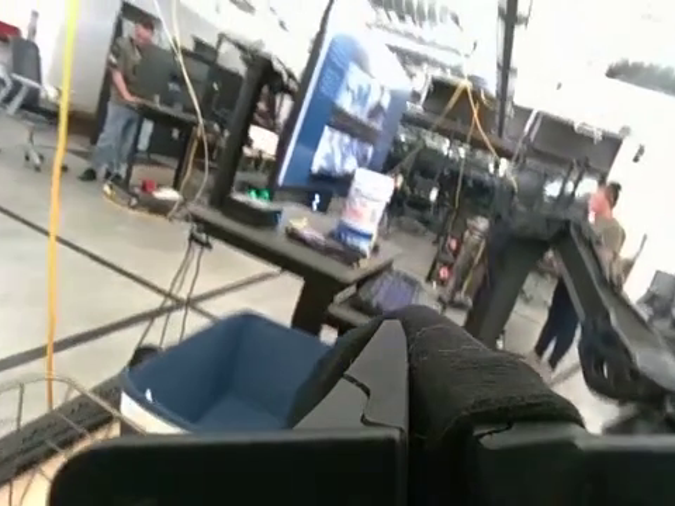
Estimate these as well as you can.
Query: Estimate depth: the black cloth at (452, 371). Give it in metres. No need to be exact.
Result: 0.08 metres
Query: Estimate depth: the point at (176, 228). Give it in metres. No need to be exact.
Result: 4.46 metres
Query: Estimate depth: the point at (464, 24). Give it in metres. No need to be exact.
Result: 4.07 metres
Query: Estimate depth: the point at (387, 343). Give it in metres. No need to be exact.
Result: 0.09 metres
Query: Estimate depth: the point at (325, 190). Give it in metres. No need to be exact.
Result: 1.24 metres
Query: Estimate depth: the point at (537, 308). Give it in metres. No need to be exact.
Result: 4.89 metres
